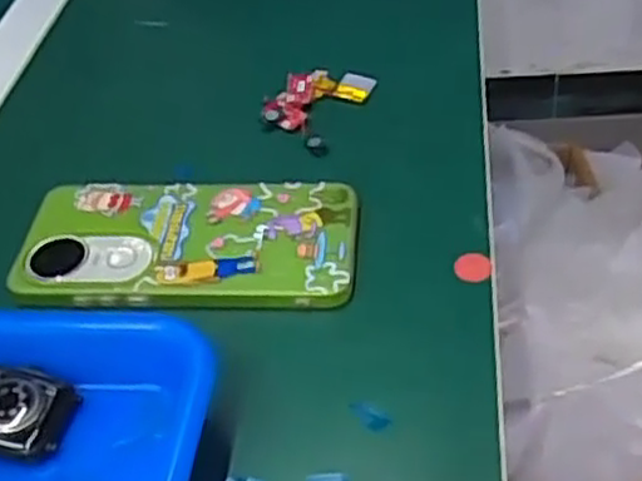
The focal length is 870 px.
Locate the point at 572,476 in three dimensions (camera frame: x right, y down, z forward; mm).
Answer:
(205, 192, 709)

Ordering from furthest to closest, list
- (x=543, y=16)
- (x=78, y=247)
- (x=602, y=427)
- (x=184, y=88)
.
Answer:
(x=543, y=16) → (x=184, y=88) → (x=602, y=427) → (x=78, y=247)

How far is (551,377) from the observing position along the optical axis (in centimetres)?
73.3

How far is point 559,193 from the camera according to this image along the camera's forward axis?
0.954 metres

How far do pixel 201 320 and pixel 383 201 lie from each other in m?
0.107

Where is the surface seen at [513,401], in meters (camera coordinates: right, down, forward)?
(0.154, 0.129, 0.694)

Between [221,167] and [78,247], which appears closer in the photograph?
[78,247]

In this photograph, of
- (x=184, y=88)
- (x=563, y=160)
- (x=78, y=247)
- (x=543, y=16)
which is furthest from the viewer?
(x=543, y=16)

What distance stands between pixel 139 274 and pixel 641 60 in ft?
3.337

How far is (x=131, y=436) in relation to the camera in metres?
0.327

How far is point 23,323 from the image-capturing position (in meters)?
0.344

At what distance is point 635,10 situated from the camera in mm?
1154

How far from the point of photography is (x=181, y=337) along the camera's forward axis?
0.331m

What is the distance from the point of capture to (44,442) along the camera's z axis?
0.320 meters

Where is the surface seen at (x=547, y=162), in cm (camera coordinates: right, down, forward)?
(25.7, -8.9, 98.9)

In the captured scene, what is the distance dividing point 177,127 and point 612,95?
0.742m

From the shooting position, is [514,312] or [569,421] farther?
[514,312]

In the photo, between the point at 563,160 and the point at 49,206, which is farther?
the point at 563,160

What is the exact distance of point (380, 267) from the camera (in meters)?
0.401

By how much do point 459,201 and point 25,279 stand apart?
21.0cm

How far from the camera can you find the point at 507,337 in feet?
2.497

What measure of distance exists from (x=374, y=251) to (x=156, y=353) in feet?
0.394

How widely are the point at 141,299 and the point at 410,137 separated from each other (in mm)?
171
